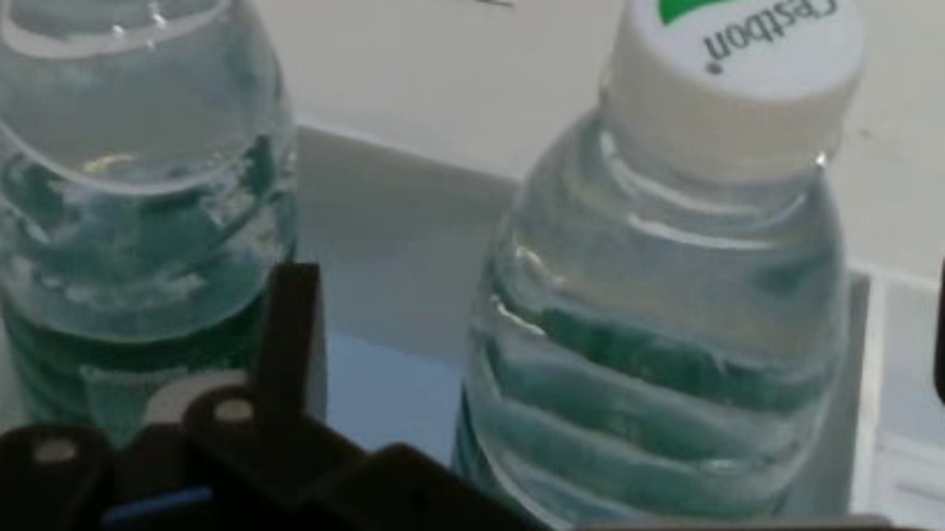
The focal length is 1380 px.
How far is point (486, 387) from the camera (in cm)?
23.6
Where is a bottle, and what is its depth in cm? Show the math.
Location: (662, 303)
Endpoints: (503, 221), (844, 265)
Size in pixels = sqrt((844 - 503)^2 + (265 - 221)^2) = 344 px
Physical size ≈ 5.3 cm
Distance from the camera = focal length * physical size / size in pixels = 1380 * 5.3 / 344 = 21.3 cm
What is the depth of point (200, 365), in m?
0.263
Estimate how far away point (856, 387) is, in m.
0.277
